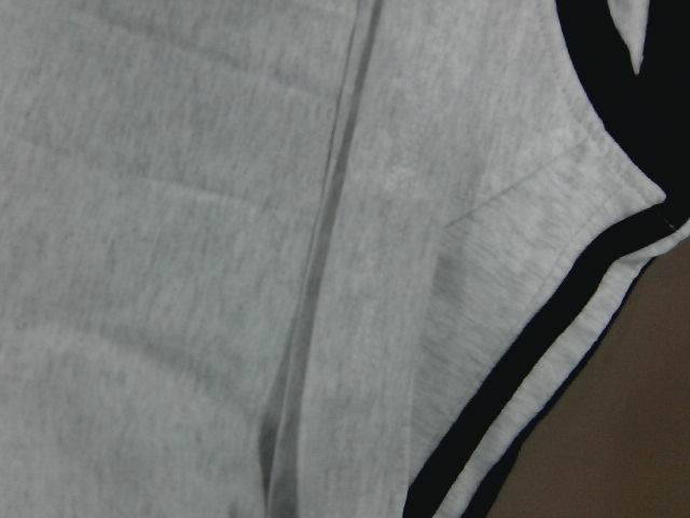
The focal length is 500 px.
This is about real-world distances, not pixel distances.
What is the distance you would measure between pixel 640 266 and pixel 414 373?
91 mm

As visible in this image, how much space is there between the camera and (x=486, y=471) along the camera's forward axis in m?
0.173

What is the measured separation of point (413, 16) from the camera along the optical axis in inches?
6.47

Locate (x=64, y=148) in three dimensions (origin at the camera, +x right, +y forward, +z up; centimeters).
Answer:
(-8.5, 15.1, 3.3)

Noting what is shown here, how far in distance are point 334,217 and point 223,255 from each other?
37mm

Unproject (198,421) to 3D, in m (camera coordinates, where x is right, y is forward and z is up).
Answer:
(-0.046, 0.155, -0.051)

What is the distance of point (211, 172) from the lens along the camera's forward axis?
157 mm

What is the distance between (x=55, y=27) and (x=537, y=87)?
0.155 meters

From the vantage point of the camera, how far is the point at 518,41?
0.169 meters

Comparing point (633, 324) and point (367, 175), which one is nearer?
point (367, 175)

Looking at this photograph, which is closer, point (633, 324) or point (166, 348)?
point (166, 348)

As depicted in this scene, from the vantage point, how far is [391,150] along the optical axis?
162mm

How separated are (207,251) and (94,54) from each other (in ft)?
0.225

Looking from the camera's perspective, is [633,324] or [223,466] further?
[633,324]

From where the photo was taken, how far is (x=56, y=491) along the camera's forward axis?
147mm

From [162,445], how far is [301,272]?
68 millimetres

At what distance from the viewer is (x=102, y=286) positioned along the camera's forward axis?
152 mm

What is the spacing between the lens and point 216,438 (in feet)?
0.513

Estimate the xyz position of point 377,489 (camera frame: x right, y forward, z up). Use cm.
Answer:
(1.0, 16.4, -7.6)

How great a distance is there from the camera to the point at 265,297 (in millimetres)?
159

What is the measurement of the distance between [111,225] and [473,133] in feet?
0.394
